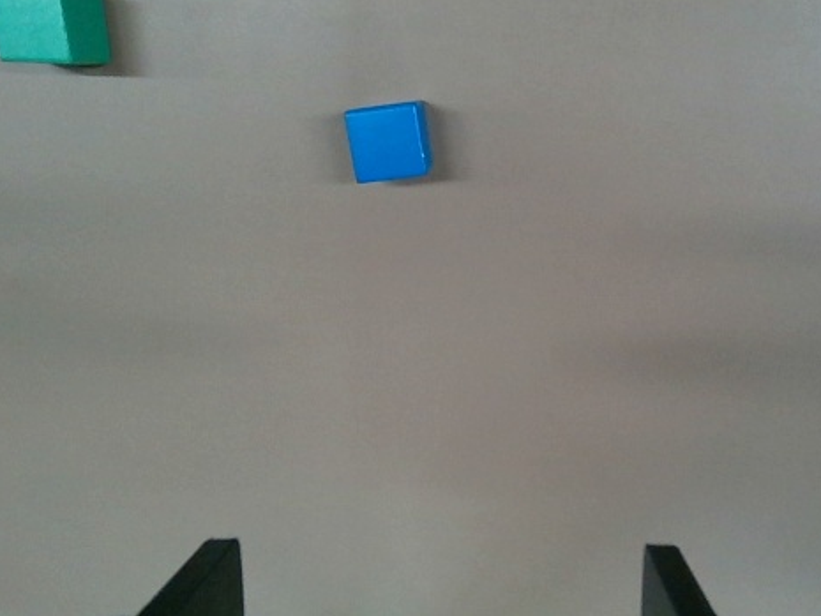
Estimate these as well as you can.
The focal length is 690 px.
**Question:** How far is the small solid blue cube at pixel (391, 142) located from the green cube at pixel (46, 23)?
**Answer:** 23.1cm

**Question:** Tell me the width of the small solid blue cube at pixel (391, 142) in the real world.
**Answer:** 5.6cm

